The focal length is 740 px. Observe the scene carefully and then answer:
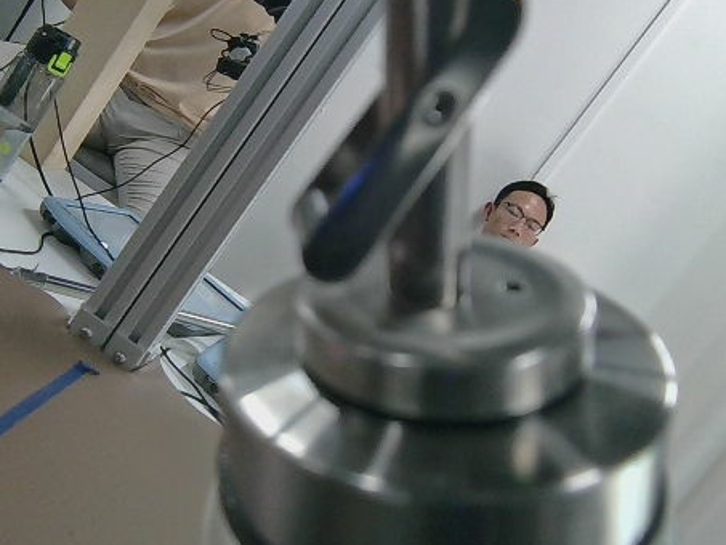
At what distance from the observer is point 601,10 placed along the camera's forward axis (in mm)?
2382

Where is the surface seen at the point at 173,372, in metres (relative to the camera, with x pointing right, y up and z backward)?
(-0.227, -0.120, -0.890)

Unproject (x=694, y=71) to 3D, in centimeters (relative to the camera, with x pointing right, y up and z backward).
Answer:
(107.4, 65.2, -239.8)

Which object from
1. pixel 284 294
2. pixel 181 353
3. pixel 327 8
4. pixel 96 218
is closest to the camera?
pixel 284 294

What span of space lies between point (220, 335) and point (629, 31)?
1938 millimetres

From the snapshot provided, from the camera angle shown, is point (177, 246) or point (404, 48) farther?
point (177, 246)

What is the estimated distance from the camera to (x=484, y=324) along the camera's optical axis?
162 millimetres

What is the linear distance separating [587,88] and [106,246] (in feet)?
6.149

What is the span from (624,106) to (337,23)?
2121 millimetres

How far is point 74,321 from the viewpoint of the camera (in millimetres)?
580

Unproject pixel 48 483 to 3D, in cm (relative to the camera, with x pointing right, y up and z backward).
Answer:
(-18.2, -12.2, -43.1)

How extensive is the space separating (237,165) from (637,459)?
44.4 cm

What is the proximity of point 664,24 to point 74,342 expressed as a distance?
2324 mm

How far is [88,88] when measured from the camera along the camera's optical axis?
118.8 centimetres

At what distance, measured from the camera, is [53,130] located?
1.169 metres

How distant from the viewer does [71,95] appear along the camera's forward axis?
1193 mm

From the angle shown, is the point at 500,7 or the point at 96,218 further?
the point at 96,218

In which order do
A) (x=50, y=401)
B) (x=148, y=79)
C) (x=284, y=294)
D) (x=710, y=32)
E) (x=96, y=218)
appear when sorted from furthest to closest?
(x=710, y=32) → (x=148, y=79) → (x=96, y=218) → (x=50, y=401) → (x=284, y=294)

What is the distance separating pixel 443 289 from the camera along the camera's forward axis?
0.548 ft

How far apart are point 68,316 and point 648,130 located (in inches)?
88.04

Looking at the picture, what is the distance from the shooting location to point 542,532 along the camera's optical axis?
0.144m

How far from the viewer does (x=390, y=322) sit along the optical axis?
16.2cm

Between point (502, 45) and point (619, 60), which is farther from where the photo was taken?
point (619, 60)
